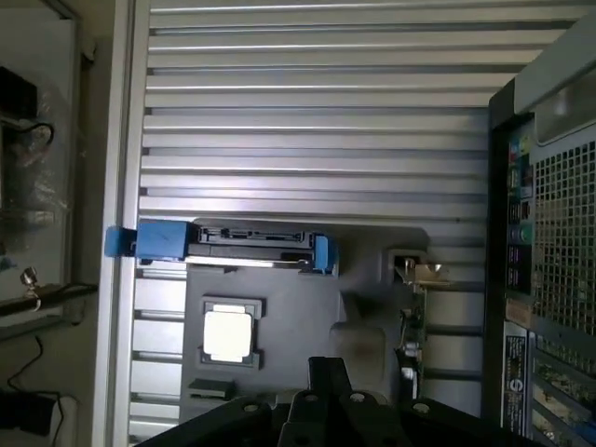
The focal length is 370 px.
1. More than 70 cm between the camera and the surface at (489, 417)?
No
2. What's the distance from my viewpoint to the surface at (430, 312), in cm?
About 33.1 cm from the camera.
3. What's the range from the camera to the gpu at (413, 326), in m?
Estimated at 0.262 m.
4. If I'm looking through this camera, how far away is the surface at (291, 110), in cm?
The surface at (291, 110) sits about 35.2 cm away.
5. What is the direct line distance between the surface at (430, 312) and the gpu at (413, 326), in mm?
Approximately 79 mm.
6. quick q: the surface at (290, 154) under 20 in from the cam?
Yes
